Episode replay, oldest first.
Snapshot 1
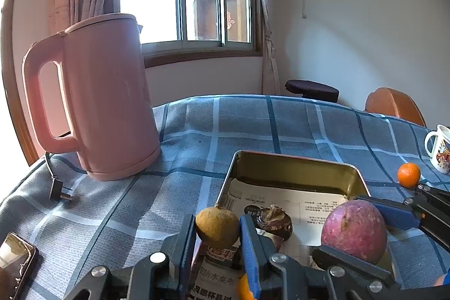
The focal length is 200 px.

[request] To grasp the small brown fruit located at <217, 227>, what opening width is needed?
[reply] 2.4 cm
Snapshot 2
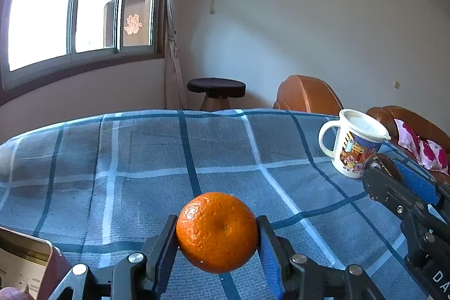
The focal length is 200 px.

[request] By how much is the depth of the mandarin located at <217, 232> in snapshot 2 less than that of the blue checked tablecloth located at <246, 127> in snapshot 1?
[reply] 24.4 cm
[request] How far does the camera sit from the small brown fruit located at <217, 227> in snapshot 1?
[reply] 10.5 cm
